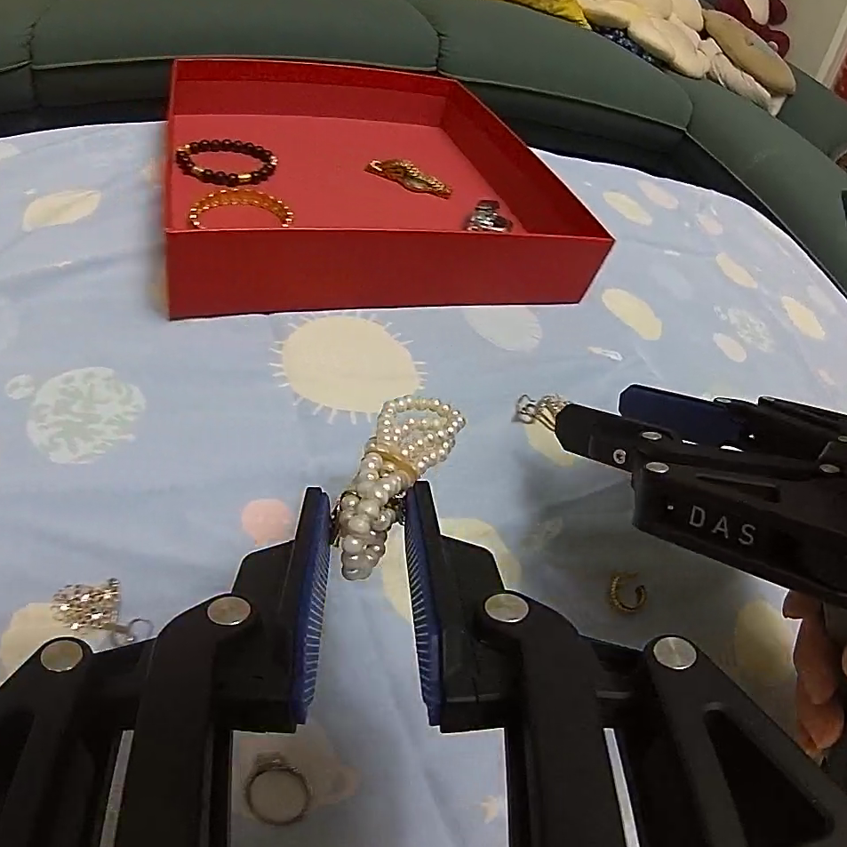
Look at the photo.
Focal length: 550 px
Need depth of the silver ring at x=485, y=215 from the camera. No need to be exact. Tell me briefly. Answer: 337 mm or so.
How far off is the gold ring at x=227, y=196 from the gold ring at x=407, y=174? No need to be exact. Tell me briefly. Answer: Approximately 130 mm.
